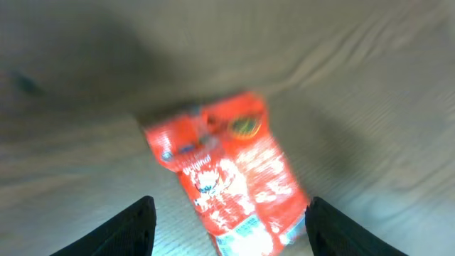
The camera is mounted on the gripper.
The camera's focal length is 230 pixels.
Question: Need the left-right offset of the red stick pack at pixel column 214, row 144 wrt the fingertips.
Answer: Left by 1.2 centimetres.

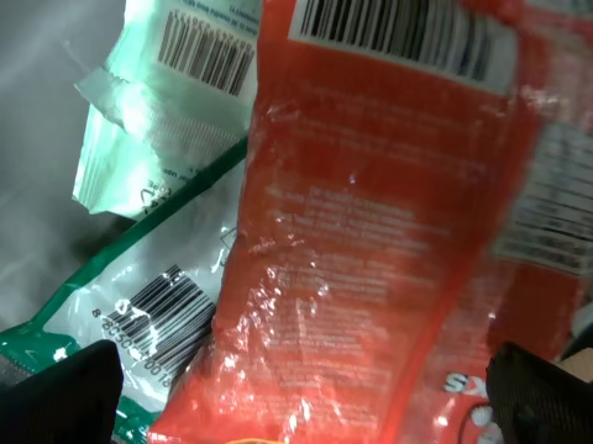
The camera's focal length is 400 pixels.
Question: Need the left-right offset of the packet at pixel column 169, row 91 wrt the fingertips.
Answer: Left by 3.5 centimetres.

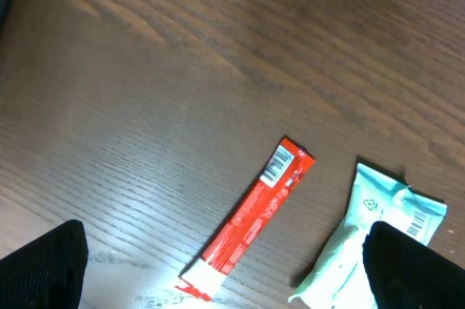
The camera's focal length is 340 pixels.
Question: Need the left-right offset of the red snack bag at pixel column 290, row 162 wrt the fingertips.
Answer: Right by 5.7 centimetres.

